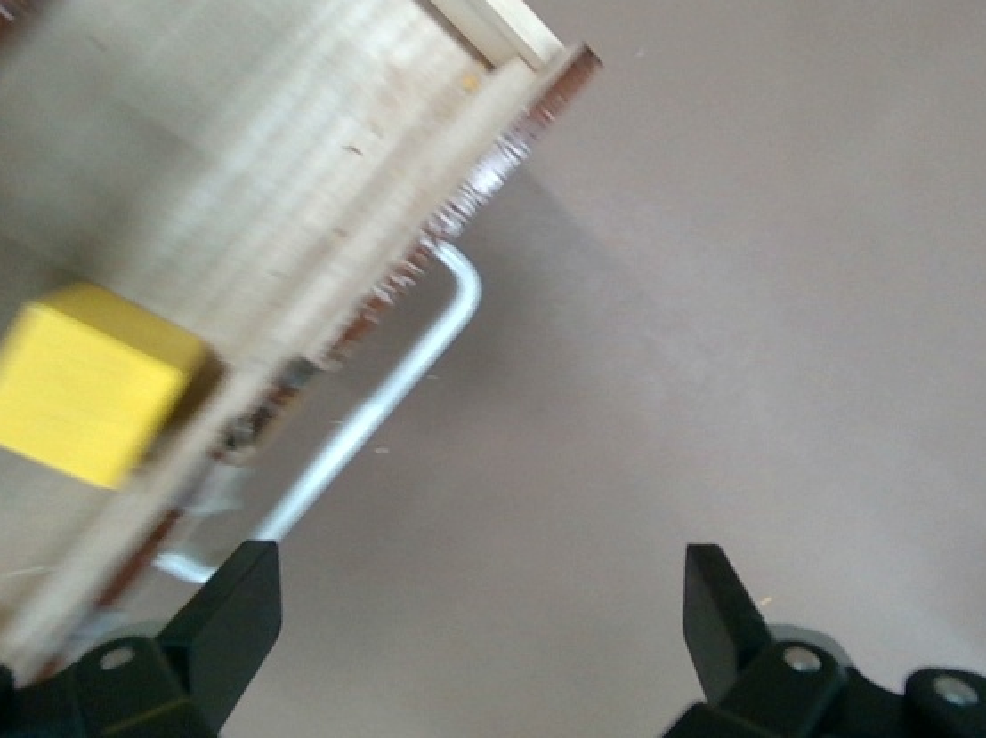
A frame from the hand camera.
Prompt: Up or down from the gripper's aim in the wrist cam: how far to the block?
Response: Up by 3.6cm.

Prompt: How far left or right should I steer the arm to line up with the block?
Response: Left by 13.5cm.

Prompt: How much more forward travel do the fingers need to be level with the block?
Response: 6.4cm.

